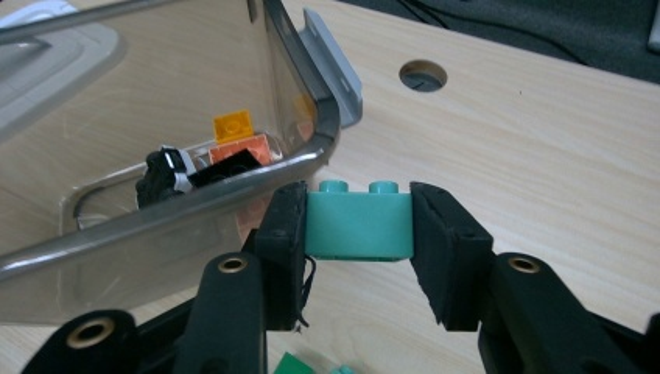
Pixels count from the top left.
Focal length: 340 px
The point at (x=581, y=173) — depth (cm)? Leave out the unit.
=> 28.9
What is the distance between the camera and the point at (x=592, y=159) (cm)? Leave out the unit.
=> 29.6
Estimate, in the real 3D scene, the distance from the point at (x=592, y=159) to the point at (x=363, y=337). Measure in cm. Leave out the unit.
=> 25.2
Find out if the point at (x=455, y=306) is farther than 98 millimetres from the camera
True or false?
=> False.
